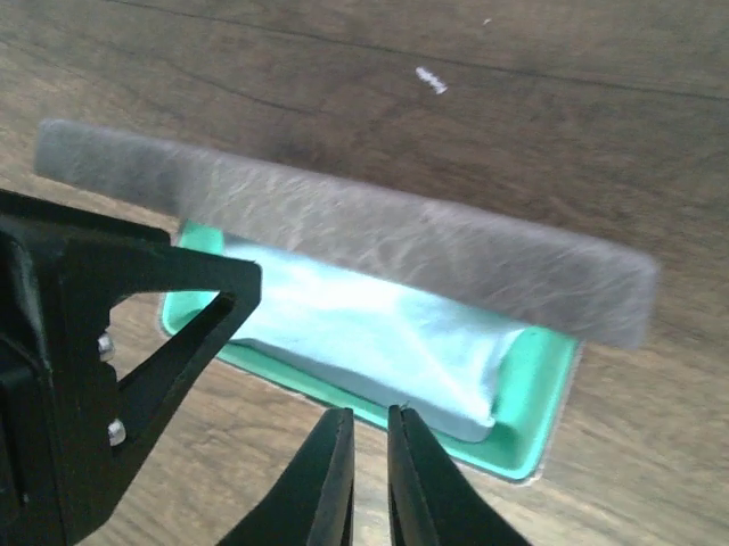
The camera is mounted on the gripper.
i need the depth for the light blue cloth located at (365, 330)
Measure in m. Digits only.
0.172
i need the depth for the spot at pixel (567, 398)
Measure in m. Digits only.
0.152
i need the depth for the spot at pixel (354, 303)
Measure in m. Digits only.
0.171
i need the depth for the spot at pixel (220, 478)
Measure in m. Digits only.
0.198
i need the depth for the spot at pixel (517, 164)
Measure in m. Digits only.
0.160
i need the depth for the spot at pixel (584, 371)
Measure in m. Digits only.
0.150
